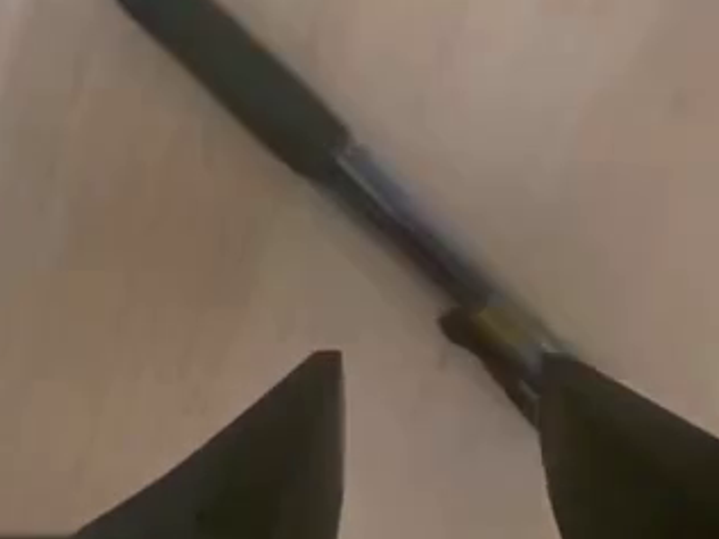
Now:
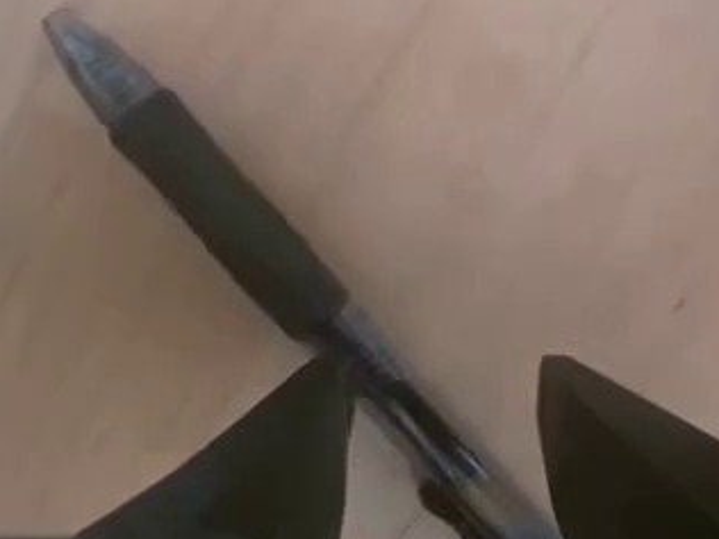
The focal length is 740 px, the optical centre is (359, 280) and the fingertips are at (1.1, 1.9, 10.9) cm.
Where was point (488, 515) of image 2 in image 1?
[504, 336]
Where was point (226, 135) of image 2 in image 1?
out of view
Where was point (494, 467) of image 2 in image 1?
[507, 290]
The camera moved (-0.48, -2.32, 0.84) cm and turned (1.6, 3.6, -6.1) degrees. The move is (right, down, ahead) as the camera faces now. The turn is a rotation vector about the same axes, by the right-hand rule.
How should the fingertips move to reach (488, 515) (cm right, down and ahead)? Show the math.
Match in image 1: (504, 336)
Lens distortion: small
Without the rotation = (504, 336) rotated by (-1.6, -3.6, 6.1) degrees = (449, 369)
Shift in y = 369 − 515 = -146 px
Pixels from centre = 369 − 280 = 89 px
Depth = (focal length × move down − pixels from centre × move ahead) ÷ shift = (740 × (-2.32) − 89 × 0.84) ÷ (-146) = (-1716.8 − 74.76) ÷ (-146) = -1791.56 ÷ (-146) = 12.3 cm
Right of the camera = (x − centre x) × depth ÷ focal length = (488 − 359) × 12.3 ÷ 740 = 2.1 cm
Down from the camera = (y − centre y) × depth ÷ focal length = (515 − 280) × 12.3 ÷ 740 = 3.9 cm
Offset = (right, down, depth) − fingertips = (2.1, 3.9, 12.3) − (1.1, 1.9, 10.9) = (1.0, 2.0, 1.4) cm
Between the fingers? no
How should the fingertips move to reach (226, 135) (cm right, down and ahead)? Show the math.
Match in image 1: out of view, so can't triangulate
Estimated depth ≈ 10.4 cm
Right of the camera = (x − centre x) × depth ÷ focal length = (226 − 359) × 10.4 ÷ 740 = -1.9 cm
Down from the camera = (y − centre y) × depth ÷ focal length = (135 − 280) × 10.4 ÷ 740 = -2.0 cm
Offset = (right, down, depth) − fingertips = (-1.9, -2.0, 10.4) − (1.1, 1.9, 10.9) = (-3.0, -3.9, -0.5) cm
Between the fingers? no
